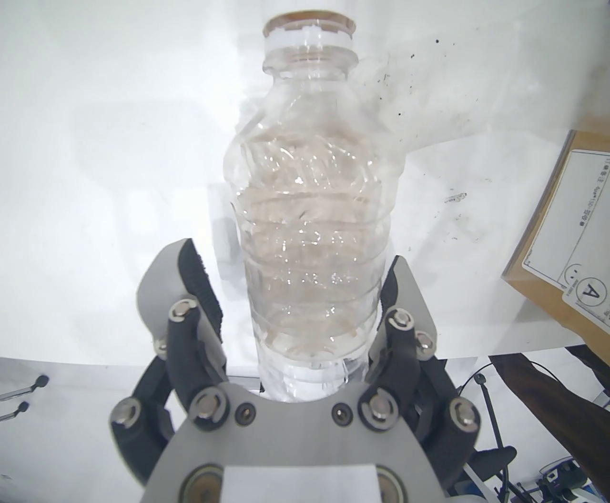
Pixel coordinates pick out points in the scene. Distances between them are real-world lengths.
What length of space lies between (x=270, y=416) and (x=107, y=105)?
0.477 ft

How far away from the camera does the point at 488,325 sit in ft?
0.610

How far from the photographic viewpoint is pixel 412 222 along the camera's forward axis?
0.451 ft

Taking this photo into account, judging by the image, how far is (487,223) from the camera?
140 mm

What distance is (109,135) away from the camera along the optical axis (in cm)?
10.6

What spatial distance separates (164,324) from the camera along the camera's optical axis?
0.082 m

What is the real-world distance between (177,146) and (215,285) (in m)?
0.085

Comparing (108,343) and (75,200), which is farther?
(108,343)

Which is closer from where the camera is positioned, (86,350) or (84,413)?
(86,350)

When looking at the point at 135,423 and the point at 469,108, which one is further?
the point at 469,108

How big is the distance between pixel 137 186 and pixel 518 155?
0.213 meters

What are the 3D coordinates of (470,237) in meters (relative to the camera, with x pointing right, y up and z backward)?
(0.113, 0.011, -0.145)

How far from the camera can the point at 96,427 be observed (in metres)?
1.288

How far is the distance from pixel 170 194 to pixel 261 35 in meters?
0.086

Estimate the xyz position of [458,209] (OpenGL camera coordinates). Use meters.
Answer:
(0.098, 0.027, -0.135)

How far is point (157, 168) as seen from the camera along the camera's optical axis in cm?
11.5

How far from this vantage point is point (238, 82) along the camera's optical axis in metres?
0.100
